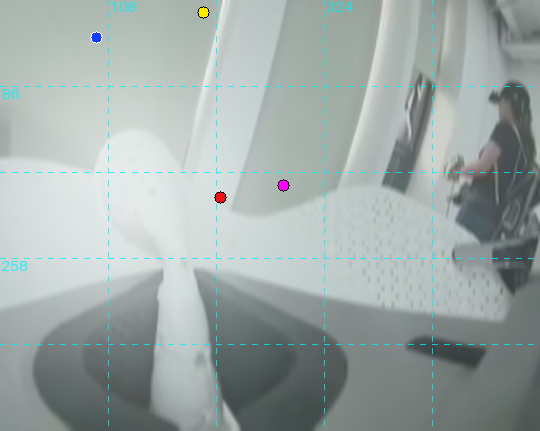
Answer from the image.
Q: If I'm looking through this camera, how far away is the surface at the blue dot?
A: 628 millimetres
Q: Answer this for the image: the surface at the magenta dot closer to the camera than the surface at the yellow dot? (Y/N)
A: N
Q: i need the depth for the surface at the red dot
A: 1080 millimetres
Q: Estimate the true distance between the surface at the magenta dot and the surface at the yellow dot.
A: 987 millimetres
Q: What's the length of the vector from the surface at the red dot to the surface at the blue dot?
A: 863 millimetres
